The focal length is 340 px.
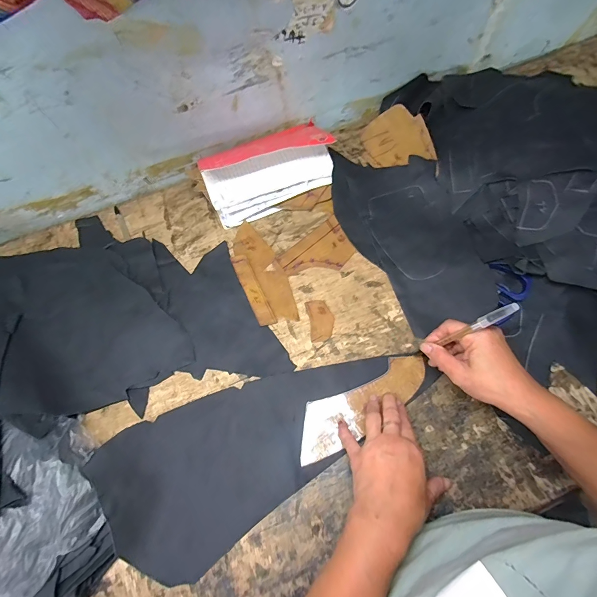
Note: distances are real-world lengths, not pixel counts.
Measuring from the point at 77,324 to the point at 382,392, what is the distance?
1.344 feet

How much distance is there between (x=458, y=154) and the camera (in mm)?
513

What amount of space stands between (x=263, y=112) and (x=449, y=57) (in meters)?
0.35

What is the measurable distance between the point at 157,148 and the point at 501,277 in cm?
54.6

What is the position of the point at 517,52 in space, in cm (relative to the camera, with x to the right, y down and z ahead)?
(41.3, -46.4, 63.6)

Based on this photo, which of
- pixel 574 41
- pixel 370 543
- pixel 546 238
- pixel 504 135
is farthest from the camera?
pixel 574 41

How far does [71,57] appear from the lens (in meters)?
0.40

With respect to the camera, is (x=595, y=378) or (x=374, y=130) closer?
(x=595, y=378)

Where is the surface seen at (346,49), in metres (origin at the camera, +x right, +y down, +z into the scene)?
(0.072, -0.377, 0.511)

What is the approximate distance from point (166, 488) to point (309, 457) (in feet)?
0.53

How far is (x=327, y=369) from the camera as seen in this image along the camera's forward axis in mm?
433

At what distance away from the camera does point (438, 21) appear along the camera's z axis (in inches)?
20.79

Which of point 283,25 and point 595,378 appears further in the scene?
point 283,25

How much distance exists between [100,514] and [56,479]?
5.7 cm

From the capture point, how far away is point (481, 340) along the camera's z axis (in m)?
0.34

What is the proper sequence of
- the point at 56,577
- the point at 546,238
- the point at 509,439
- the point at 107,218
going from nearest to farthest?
the point at 56,577 → the point at 509,439 → the point at 546,238 → the point at 107,218

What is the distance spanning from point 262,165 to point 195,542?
1.617 feet

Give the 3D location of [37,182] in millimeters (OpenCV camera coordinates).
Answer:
(-389, -173, 502)

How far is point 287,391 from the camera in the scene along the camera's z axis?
42.0cm

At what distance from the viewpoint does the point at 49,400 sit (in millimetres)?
393

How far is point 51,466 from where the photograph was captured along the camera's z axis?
0.34 m

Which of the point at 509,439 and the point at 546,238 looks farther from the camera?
the point at 546,238

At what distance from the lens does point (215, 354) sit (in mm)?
446
